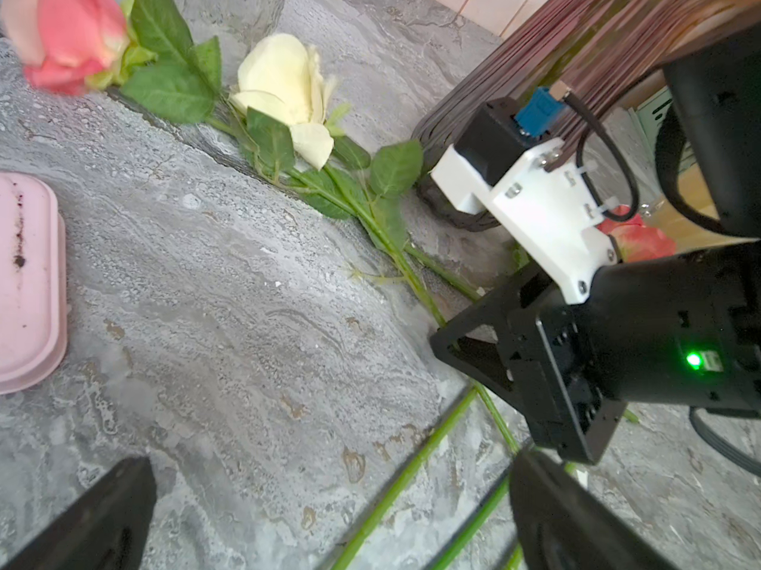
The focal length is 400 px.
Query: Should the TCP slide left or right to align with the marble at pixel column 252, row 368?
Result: I'm going with left.
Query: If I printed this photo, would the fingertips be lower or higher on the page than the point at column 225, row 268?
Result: The fingertips are lower in the photo.
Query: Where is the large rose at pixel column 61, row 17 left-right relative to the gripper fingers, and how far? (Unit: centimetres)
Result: It's 13.3 centimetres to the left.
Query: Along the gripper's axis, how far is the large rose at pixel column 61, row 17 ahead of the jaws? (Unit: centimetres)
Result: Approximately 16.1 centimetres.
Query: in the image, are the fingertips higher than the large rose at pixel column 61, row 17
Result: No.
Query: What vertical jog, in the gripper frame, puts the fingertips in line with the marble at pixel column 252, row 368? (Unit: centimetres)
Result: Move the gripper 6.5 centimetres down.
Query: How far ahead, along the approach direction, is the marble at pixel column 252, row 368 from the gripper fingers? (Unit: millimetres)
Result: 99 millimetres along the approach axis.
